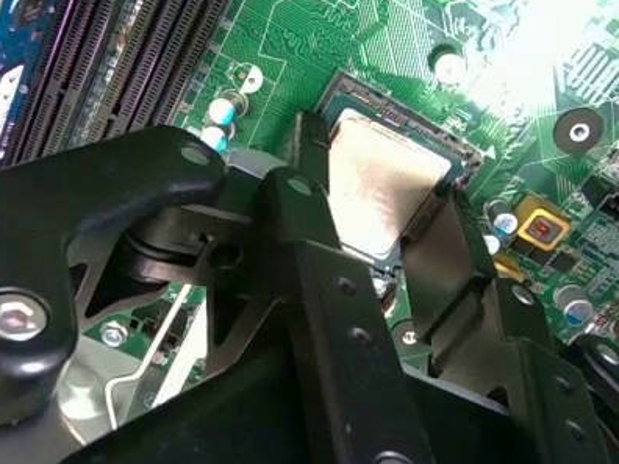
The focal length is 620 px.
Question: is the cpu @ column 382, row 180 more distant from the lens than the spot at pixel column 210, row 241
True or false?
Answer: True

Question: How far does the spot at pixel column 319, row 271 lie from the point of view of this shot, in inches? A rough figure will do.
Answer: About 4 in

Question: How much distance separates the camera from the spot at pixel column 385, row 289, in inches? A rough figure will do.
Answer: About 7 in

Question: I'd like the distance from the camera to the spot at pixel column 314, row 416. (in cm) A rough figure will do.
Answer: About 7 cm

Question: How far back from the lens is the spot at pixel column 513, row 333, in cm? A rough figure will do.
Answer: About 11 cm

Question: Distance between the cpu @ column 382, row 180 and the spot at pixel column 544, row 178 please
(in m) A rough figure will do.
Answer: About 0.04 m

